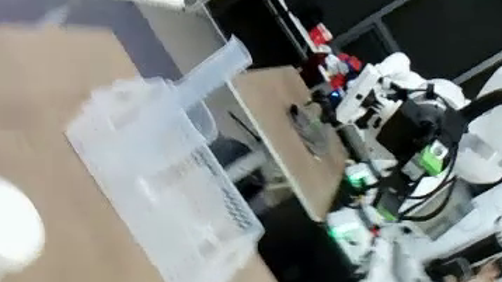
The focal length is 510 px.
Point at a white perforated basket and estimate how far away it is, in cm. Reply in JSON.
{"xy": [129, 169], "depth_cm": 61.3}
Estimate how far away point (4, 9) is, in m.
2.134
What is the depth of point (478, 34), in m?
4.155
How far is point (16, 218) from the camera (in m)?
0.276
